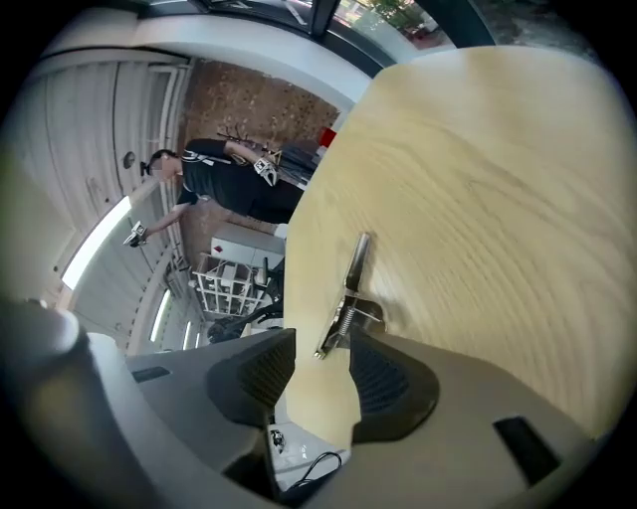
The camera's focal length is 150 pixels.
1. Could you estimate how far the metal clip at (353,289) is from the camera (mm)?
approx. 165 mm
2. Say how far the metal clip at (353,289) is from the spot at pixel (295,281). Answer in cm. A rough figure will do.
approx. 22 cm
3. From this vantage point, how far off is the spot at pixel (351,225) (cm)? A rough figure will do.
approx. 21 cm
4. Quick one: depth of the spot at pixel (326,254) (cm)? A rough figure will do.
approx. 26 cm
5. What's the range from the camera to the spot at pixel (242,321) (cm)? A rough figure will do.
approx. 110 cm
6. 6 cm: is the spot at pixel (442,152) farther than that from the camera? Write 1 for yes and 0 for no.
1
